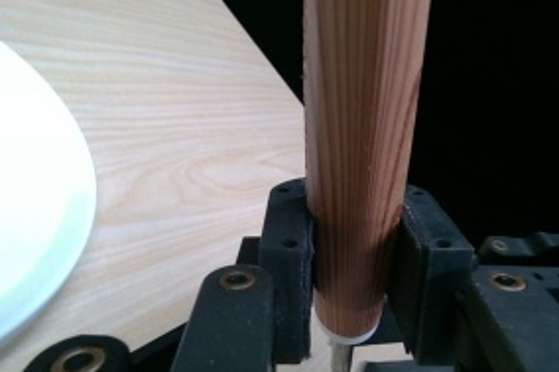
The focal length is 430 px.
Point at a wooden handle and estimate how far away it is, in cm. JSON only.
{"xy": [367, 16], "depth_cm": 6.5}
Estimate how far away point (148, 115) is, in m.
0.29
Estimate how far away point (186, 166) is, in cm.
28.7
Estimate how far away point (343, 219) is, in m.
0.09
